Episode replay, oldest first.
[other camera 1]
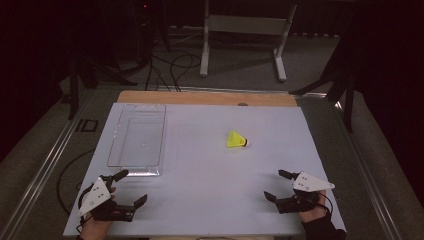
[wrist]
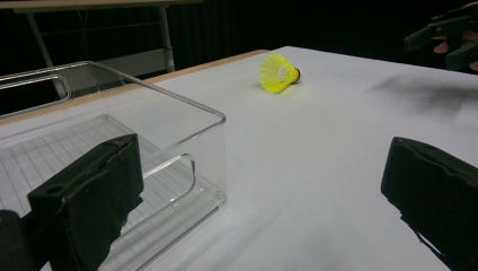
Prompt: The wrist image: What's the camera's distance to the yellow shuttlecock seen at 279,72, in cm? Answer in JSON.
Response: {"answer_cm": 43.6}

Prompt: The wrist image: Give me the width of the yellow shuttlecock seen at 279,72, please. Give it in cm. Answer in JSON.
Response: {"answer_cm": 6.3}

